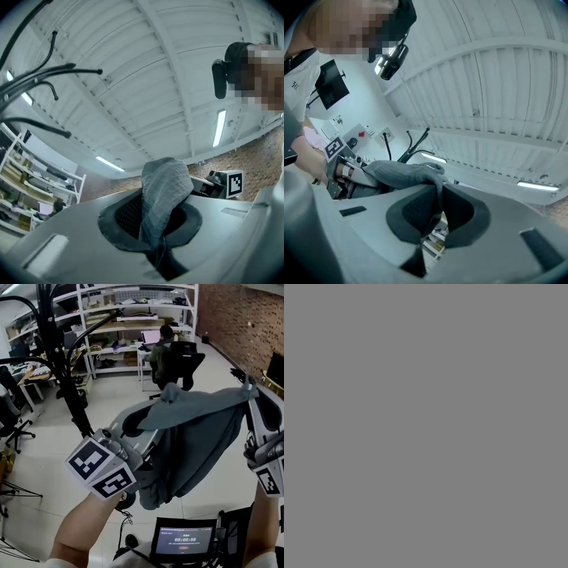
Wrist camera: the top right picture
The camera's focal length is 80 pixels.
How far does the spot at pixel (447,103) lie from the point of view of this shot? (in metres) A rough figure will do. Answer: Approx. 1.6 m.
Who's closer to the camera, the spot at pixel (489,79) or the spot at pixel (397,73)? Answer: The spot at pixel (489,79).
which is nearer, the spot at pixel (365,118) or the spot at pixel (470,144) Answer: The spot at pixel (470,144).
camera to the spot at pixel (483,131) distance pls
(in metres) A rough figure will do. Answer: Approx. 1.4 m.
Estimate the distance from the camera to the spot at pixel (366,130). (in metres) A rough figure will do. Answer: Approx. 2.1 m.
